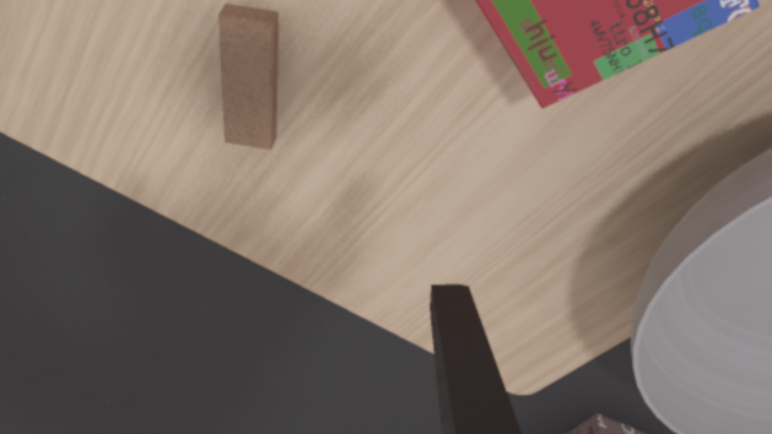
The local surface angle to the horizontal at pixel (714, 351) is 44°.
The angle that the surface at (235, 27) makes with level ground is 0°.
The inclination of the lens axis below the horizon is 47°.
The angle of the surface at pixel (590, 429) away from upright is 0°.
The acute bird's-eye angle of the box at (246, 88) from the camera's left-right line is 83°.
